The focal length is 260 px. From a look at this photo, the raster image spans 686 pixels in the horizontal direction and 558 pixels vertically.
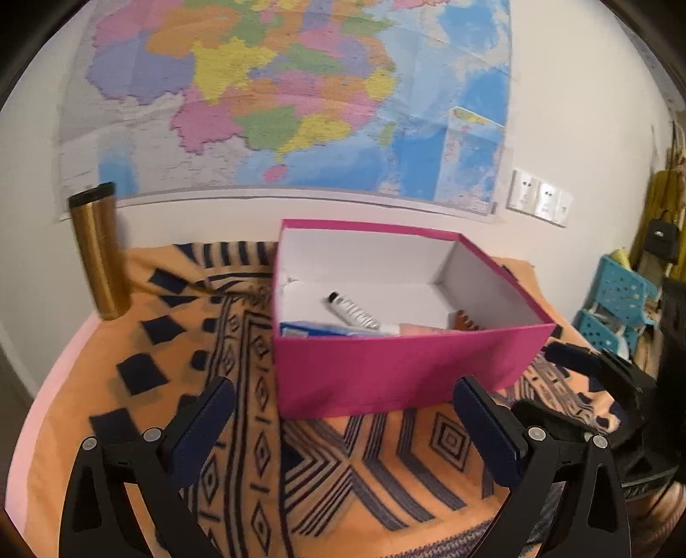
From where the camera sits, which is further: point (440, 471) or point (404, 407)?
point (404, 407)

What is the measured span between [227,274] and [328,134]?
0.27 m

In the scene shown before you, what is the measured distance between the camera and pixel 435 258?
1.407ft

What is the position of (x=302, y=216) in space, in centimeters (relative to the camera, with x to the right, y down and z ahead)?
(-6.7, -14.0, 40.8)

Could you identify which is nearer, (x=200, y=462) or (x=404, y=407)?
(x=200, y=462)

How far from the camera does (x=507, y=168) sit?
40.1 centimetres

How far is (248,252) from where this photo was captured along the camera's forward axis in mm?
388

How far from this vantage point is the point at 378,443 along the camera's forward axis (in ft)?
0.70

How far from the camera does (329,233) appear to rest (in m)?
0.37

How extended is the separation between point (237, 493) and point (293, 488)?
45mm

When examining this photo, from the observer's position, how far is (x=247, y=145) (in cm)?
33.0

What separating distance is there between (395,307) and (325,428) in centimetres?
22.1

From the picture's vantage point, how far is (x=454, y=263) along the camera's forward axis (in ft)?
1.40

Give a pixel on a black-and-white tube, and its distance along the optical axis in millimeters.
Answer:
[354, 312], 338 millimeters

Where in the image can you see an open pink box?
(386, 369)

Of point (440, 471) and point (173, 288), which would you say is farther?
point (173, 288)

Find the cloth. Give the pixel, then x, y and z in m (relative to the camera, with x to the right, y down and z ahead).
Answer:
(386,472), at (0.036, 0.145, 0.189)

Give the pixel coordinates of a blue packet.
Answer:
[313, 329]

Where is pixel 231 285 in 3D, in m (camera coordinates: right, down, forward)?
(-0.170, -0.025, 0.374)

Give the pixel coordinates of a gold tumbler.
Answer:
[101,253]

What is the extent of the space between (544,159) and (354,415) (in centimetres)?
62.1

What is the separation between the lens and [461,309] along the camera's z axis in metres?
0.41
